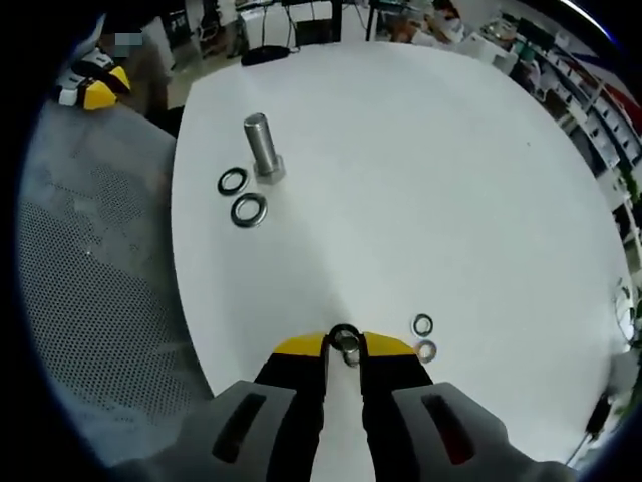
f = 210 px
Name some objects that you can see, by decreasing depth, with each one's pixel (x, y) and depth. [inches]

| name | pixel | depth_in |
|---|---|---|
| metal washer | [222, 190] | 7.6 |
| metal washer | [258, 198] | 7.4 |
| large silver bolt | [269, 168] | 7.2 |

